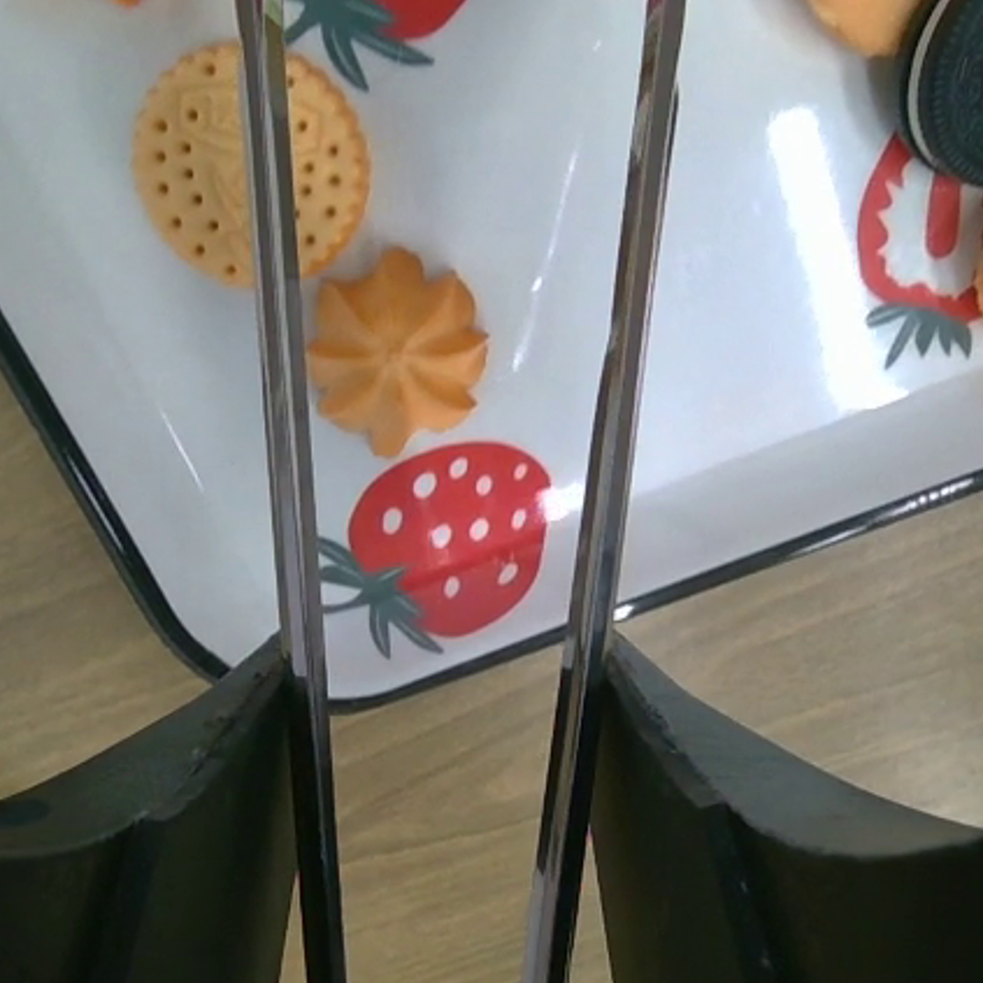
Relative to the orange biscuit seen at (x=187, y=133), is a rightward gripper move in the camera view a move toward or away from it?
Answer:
away from
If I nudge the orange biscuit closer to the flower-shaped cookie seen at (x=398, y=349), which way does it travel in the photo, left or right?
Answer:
right
